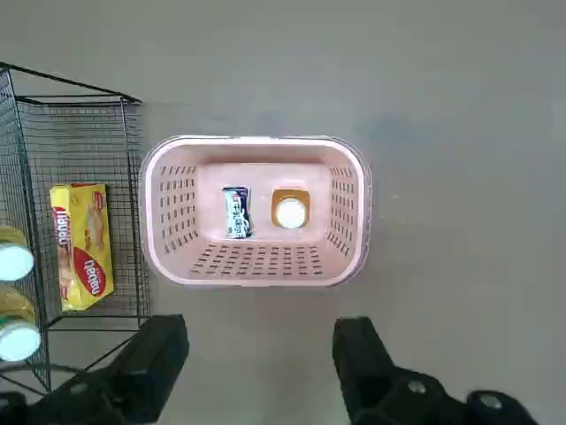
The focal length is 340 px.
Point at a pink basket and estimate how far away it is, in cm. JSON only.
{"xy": [256, 265], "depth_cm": 52.6}
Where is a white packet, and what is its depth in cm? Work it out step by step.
Location: (234, 213)
Edges: (235, 187), (239, 238)
Apparent size = √((239 - 235)² + (238 - 187)²) = 51 px
Real size ≈ 8.9 cm
Distance from the camera = focal length × real size / apparent size = 340 × 8.9 / 51 = 59.3 cm
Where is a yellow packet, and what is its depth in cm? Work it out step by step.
Location: (81, 244)
Edges: (76, 184), (90, 307)
Apparent size = √((90 - 76)² + (307 - 184)²) = 124 px
Real size ≈ 20.3 cm
Distance from the camera = focal length × real size / apparent size = 340 × 20.3 / 124 = 55.7 cm
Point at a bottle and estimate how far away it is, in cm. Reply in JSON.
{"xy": [290, 213], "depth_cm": 44.8}
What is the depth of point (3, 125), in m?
0.60
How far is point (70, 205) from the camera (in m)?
0.52
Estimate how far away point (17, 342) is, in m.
0.38
